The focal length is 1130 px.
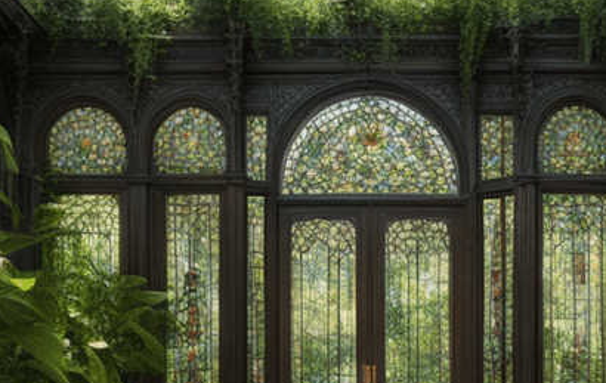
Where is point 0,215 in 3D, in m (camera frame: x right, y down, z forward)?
(-2.42, 0.19, 9.08)

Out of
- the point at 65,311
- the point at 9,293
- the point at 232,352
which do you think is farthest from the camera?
the point at 232,352

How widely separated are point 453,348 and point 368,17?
281 centimetres

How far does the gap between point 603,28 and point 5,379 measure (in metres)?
5.42

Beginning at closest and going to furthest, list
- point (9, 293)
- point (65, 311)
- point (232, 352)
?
point (9, 293) < point (65, 311) < point (232, 352)

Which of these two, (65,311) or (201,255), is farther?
(201,255)

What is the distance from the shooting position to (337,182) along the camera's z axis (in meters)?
9.44

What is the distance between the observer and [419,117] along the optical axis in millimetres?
9496

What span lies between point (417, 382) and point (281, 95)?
2.63 meters

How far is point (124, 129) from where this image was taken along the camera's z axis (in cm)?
942

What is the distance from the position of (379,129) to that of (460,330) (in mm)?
1805

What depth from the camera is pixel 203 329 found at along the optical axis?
9.19 m

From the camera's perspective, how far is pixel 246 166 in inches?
367

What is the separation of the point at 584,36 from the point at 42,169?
4.56 m

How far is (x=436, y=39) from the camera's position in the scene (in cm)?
935

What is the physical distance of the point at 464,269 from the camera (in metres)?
9.29

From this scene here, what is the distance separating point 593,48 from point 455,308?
238cm

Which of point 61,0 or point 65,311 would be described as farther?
point 61,0

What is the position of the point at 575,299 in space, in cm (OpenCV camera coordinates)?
(220, 87, 901)

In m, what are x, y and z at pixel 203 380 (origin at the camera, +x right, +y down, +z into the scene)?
(-0.82, 1.55, 9.14)

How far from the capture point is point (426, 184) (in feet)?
30.9

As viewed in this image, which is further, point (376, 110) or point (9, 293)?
point (376, 110)

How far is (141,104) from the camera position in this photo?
30.8 ft
